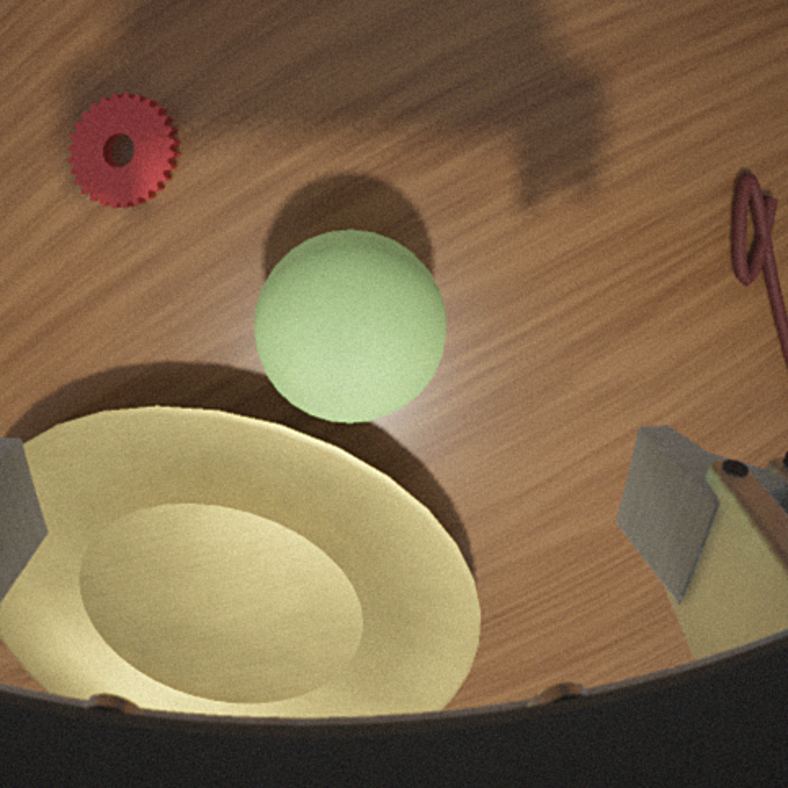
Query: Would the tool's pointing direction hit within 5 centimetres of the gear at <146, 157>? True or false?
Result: False.
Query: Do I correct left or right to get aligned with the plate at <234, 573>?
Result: Left.
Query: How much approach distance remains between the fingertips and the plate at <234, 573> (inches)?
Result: Approx. 4.1 inches.
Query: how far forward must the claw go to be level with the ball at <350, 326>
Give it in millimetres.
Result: Approx. 52 millimetres.
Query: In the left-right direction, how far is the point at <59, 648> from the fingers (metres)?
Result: 0.145 metres to the left.
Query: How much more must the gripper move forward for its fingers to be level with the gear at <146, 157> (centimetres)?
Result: Approx. 10.1 centimetres.
